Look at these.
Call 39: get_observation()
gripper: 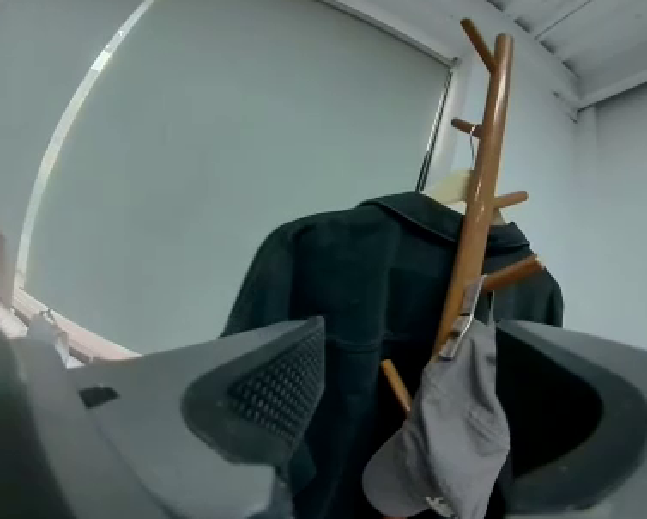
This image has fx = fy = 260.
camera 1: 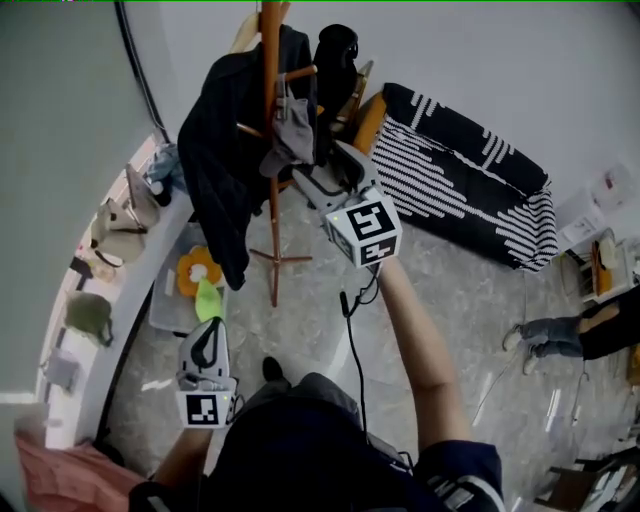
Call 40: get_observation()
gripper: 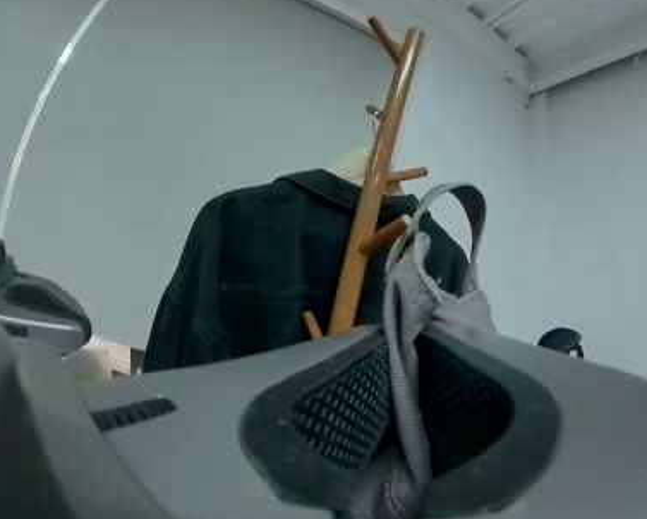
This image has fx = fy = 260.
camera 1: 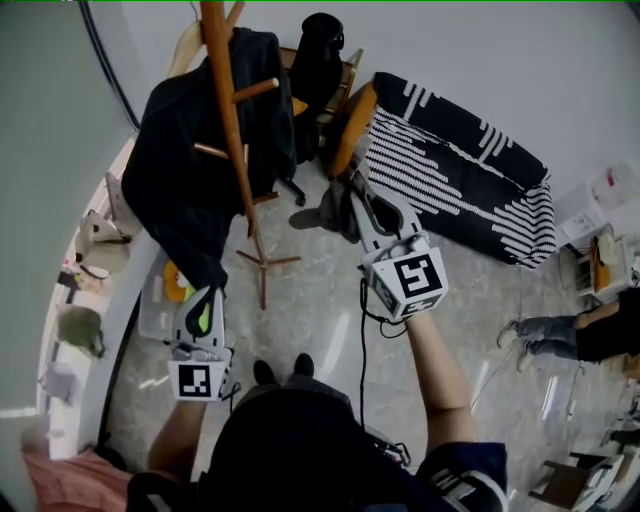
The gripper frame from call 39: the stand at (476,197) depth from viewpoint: 26.8 centimeters.
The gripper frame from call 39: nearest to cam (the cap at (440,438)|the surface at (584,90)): The cap at (440,438).
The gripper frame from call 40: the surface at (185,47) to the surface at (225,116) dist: 47.6 centimeters.
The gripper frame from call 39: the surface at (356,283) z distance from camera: 29.7 centimeters.
